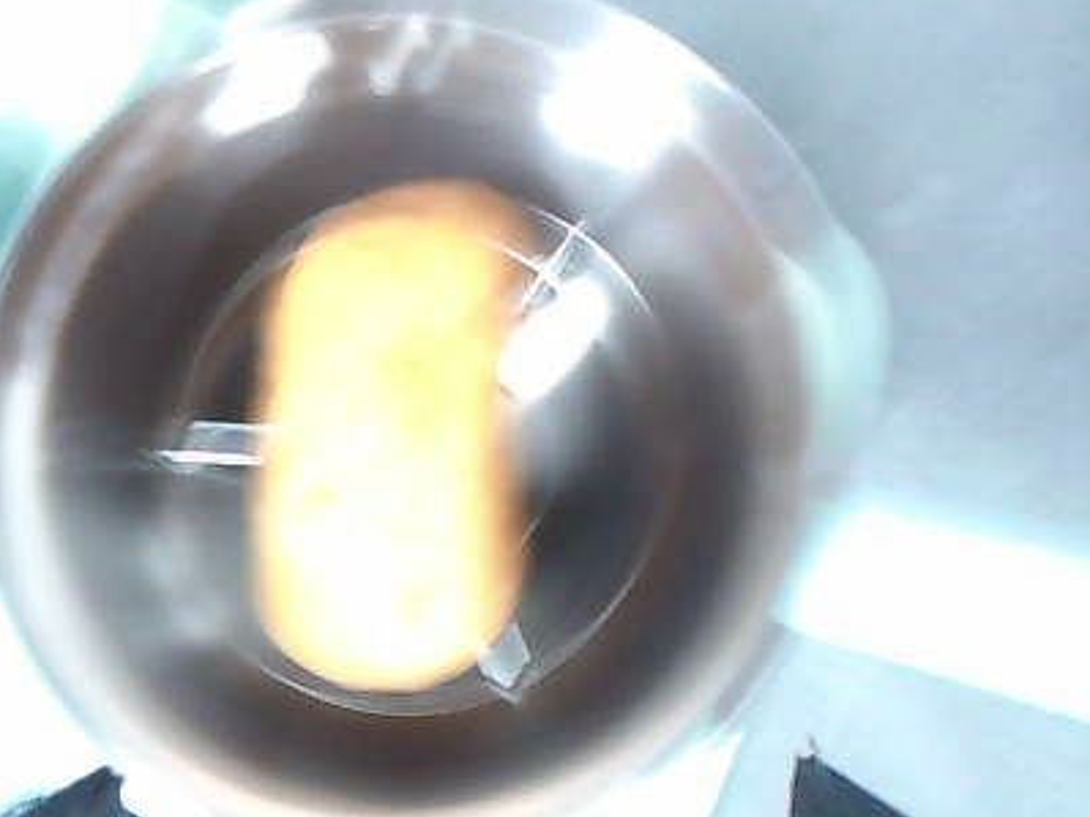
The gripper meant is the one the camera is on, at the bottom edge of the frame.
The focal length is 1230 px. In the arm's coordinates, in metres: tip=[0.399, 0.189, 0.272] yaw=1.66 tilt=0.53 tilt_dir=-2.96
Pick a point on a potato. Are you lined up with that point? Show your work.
Potato: at (389, 525)
Going straight down, the gripper lands at: (485, 759)
Offset right in the image ~ -0.018 m
Offset up in the image ~ 0.043 m
Image right, in the arm's axes = (cos(yaw), sin(yaw)) = (cos(1.66), sin(1.66)) = (-0.089, 0.996)
Image up, in the arm's axes = (-sin(yaw), cos(yaw)) = (-0.996, -0.089)
Move = offset right * image right + offset up * image up = -0.018 * (-0.089, 0.996) + 0.043 * (-0.996, -0.089) = (-0.041, -0.022) m
Goal = tip + move = (0.399, 0.189) + (-0.041, -0.022) = (0.358, 0.167) m
Distance to move = sqrt((-0.041)**2 + (-0.022)**2) = 0.047 m
Lined up (within 0.02 m)? 0.047 >= 0.02, so no
